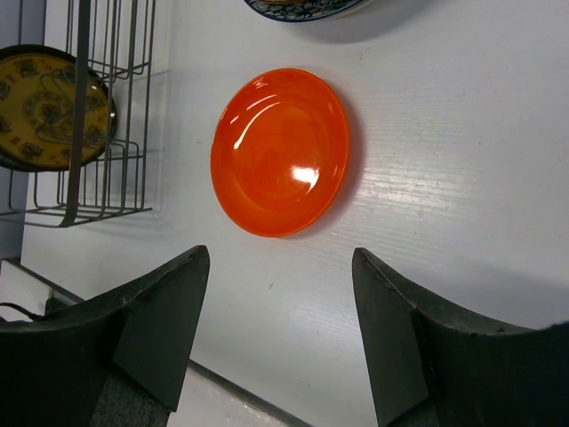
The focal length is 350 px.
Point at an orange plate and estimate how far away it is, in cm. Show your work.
Pixel: (281, 146)
Edge pixels: (256, 234), (303, 71)
Size in pixels = √((303 − 256)² + (234 − 71)²) = 170 px
Physical size ≈ 14.9 cm
Depth = focal length × physical size ÷ size in pixels = 350 × 14.9 ÷ 170 = 30.7 cm
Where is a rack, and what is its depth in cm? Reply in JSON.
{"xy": [109, 33], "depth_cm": 49.6}
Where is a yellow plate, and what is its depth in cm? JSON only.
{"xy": [36, 73], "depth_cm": 41.5}
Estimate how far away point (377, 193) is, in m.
0.276
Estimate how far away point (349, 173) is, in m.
0.289
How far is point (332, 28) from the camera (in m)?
0.302
